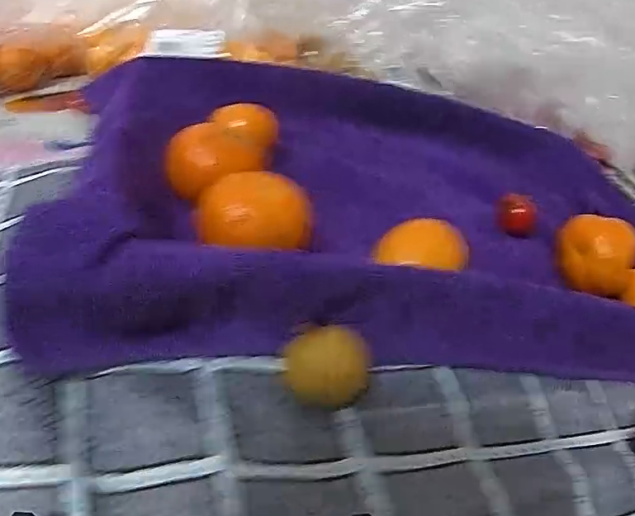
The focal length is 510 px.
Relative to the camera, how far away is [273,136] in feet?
0.818

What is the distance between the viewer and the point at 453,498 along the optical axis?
13.7 cm

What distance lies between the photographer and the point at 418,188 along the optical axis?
0.929ft

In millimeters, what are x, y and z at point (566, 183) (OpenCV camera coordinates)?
(186, -65, 345)

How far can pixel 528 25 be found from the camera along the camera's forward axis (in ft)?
1.114

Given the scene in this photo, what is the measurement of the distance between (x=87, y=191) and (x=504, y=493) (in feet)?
0.542

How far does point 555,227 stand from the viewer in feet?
0.974

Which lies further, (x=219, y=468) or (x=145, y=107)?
(x=145, y=107)

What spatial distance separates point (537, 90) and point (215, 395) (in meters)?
0.361

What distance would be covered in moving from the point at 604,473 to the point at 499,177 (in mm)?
218

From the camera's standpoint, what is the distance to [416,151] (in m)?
0.323

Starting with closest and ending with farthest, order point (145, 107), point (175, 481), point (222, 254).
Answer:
point (175, 481) → point (222, 254) → point (145, 107)

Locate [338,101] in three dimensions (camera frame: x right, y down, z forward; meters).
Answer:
(0.017, -0.101, 0.318)

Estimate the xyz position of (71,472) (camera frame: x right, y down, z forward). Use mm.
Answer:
(-62, 53, 109)

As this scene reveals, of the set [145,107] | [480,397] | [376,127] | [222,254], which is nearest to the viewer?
[222,254]

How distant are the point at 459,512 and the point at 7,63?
0.373m

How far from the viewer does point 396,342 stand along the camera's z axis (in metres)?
0.165

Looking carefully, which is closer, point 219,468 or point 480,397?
point 219,468

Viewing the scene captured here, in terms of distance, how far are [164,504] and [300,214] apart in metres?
0.108

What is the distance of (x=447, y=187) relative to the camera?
296mm

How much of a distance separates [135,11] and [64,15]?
0.063 m

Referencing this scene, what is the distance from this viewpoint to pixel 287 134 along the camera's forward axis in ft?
0.963

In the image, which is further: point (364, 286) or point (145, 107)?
point (145, 107)
